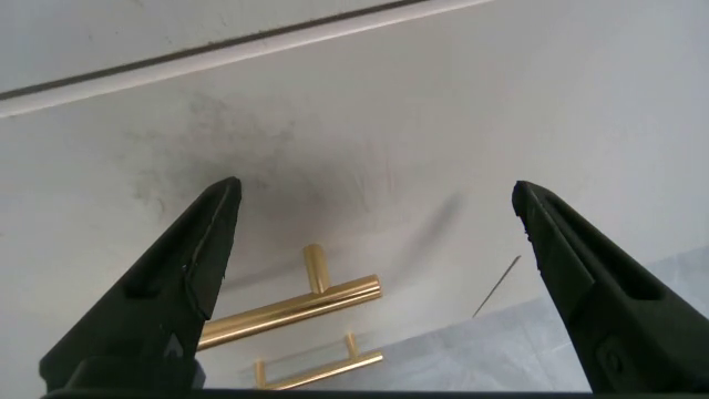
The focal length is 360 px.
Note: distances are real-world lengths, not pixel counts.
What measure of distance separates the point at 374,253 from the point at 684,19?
0.164 m

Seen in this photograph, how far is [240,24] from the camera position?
0.091m

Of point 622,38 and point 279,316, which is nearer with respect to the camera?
point 622,38

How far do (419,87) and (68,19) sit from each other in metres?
0.096

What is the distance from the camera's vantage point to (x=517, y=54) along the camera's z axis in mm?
125

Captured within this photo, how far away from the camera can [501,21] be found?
0.366 feet

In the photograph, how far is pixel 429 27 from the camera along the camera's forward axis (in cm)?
10.4

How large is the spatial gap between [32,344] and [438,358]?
51.8 centimetres

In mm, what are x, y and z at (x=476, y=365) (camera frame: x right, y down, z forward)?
(188, 255, 560)

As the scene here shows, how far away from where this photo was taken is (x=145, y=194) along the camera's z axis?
0.390 ft

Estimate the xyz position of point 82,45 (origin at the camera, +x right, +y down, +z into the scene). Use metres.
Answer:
(-0.063, -0.036, 0.083)

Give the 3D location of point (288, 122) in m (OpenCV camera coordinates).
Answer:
(-0.021, -0.025, 0.116)

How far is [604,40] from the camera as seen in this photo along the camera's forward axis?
13.4 centimetres

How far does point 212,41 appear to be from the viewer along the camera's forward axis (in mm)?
91

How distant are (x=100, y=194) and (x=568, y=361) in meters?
0.645

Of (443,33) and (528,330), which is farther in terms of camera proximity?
(528,330)

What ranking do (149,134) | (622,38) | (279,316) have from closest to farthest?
(149,134) < (622,38) < (279,316)

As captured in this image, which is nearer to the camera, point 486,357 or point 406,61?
point 406,61

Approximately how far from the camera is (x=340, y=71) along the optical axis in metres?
0.107

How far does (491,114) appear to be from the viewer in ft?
0.483

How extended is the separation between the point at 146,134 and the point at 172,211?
3.7cm

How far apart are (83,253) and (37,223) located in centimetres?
1.9

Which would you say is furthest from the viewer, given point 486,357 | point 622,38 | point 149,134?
point 486,357
